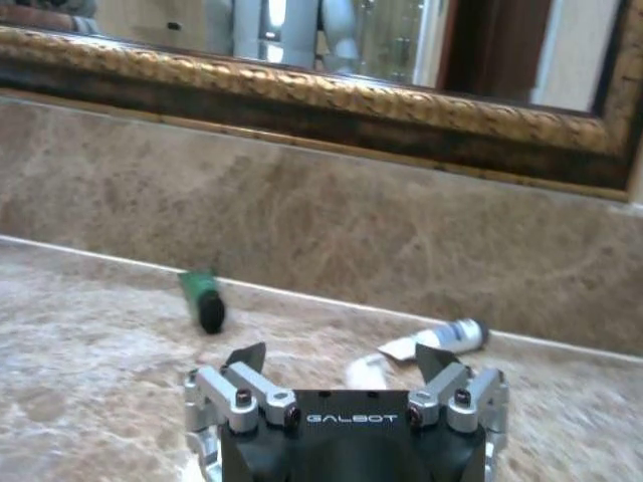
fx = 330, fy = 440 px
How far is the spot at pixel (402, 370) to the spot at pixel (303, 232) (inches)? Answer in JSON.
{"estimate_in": 5.6}
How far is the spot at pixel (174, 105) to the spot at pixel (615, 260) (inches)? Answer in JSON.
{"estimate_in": 17.8}
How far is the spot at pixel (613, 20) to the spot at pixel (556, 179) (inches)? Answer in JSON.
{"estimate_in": 4.5}
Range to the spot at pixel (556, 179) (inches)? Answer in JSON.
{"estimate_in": 12.7}
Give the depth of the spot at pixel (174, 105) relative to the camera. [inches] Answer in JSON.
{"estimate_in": 12.6}
